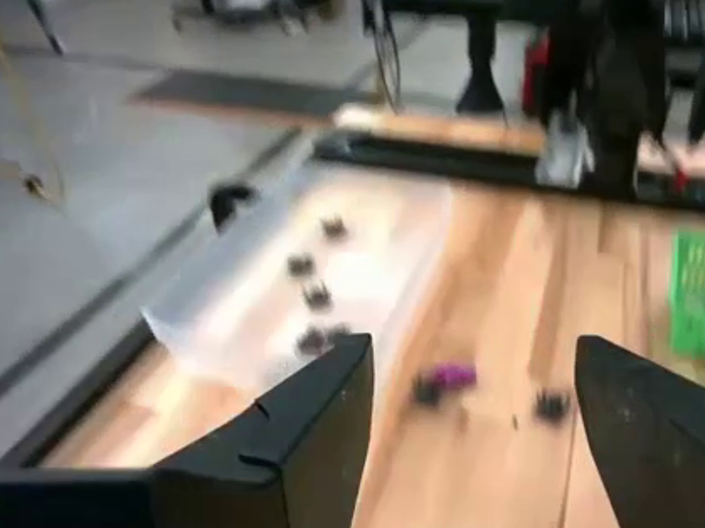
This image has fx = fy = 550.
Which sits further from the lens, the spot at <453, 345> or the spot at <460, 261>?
spot at <460, 261>
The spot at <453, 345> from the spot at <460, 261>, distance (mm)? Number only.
115
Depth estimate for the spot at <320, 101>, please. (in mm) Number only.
3027
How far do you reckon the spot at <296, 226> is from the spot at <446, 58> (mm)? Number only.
2963
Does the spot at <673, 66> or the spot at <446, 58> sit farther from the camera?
spot at <446, 58>
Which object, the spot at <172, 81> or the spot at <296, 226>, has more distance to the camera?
spot at <172, 81>
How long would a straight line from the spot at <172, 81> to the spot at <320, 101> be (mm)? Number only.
991
